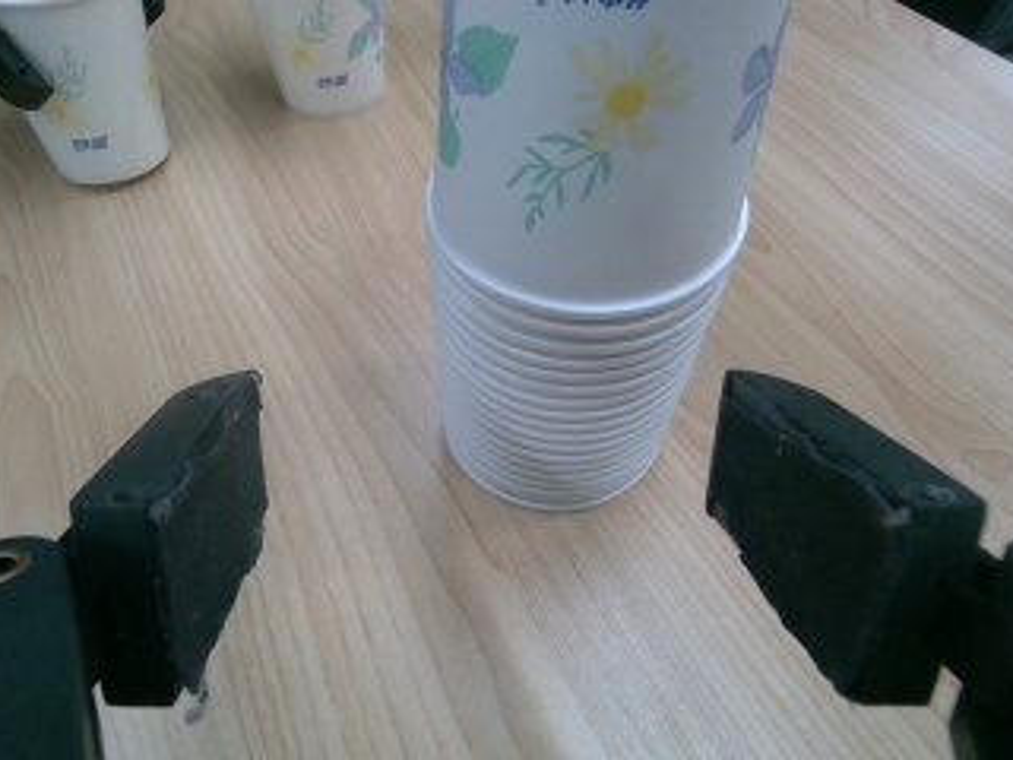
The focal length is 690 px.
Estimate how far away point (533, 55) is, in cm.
10.5
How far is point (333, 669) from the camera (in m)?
0.19
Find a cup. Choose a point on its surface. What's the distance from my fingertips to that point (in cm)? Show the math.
Where the fingertips would meet: pixel (486, 419), depth ≈ 11.2 cm
Cup: pixel (324, 39), depth ≈ 30.5 cm
Forward = object depth - fingertip depth = 30.5 - 11.2 = 19.3 cm
Right of the fingertips ≈ -5.7 cm
Down from the fingertips ≈ -15.8 cm
Straight-line distance = sqrt(forward^2 + right^2 + down^2) = sqrt(19.3^2 + (-5.7)^2 + (-15.8)^2) = 25.6 cm
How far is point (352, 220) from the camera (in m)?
0.30
